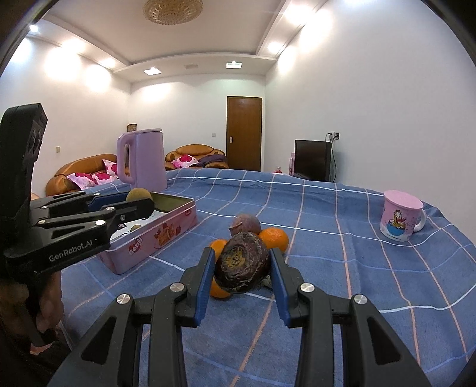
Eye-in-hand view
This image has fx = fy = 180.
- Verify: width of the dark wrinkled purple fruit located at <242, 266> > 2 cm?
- yep
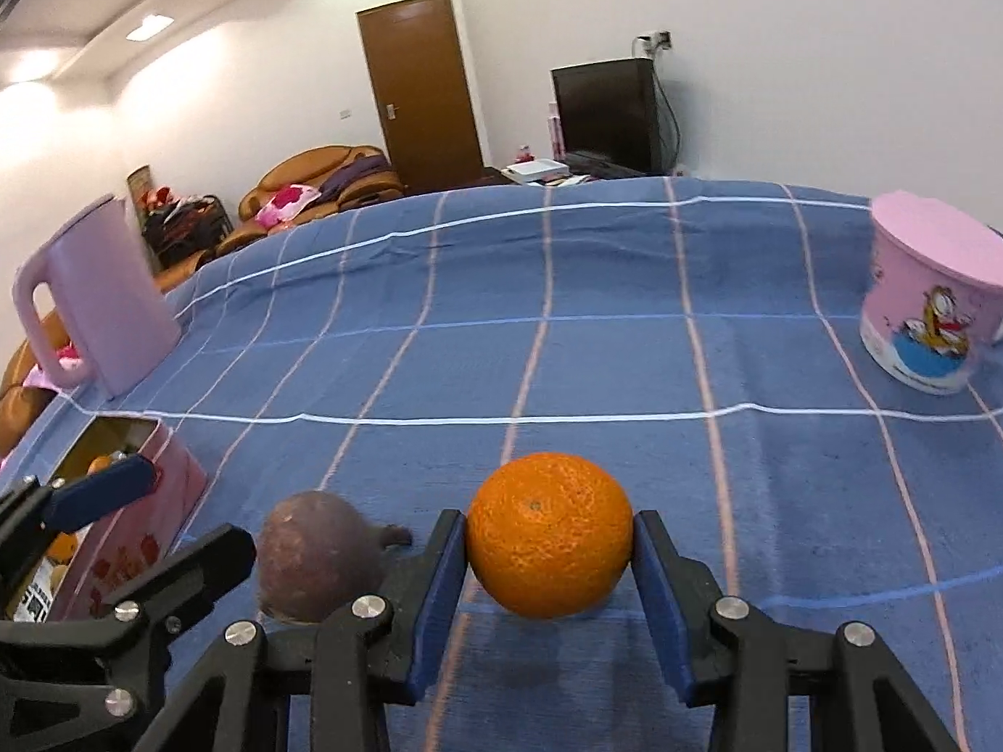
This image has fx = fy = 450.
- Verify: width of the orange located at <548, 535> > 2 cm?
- yep
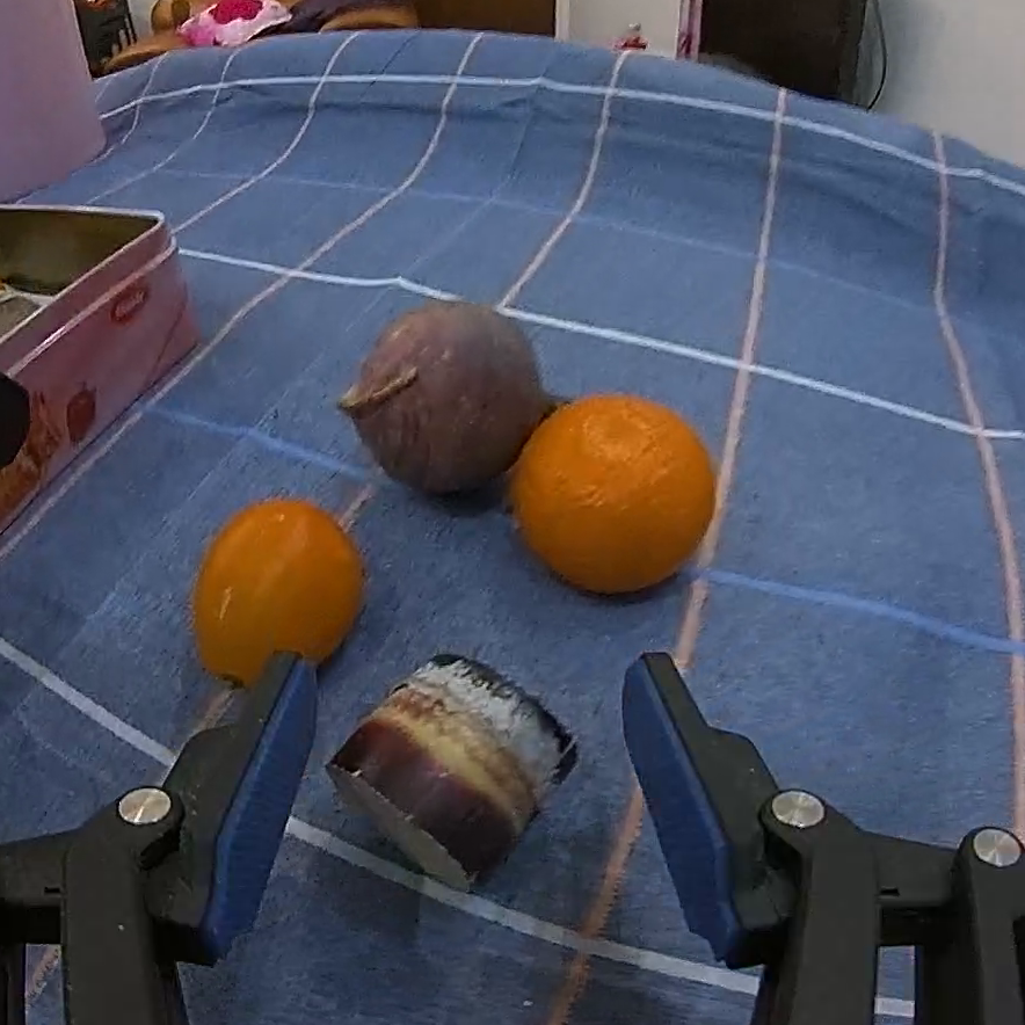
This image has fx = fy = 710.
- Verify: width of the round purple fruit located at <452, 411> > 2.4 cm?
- yep
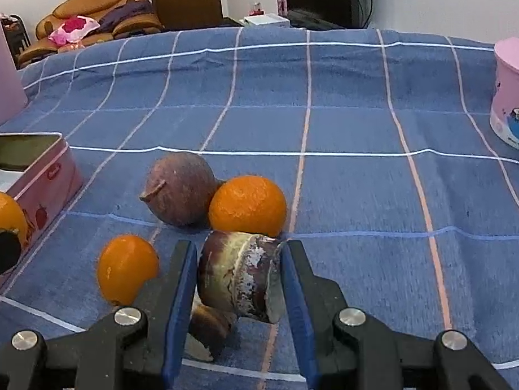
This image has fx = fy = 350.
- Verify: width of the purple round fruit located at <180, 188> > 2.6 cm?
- yep
